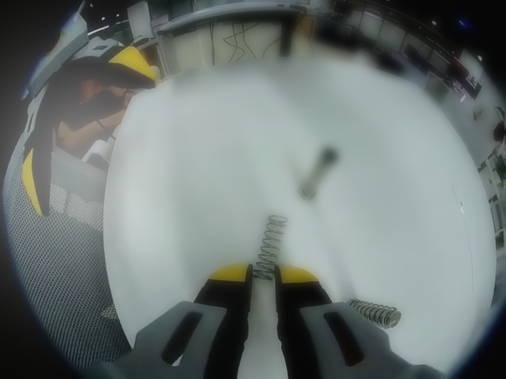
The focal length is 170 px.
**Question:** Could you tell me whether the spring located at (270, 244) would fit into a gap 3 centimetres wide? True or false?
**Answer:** true

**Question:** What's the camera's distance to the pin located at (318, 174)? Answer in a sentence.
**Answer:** That's 11 centimetres.

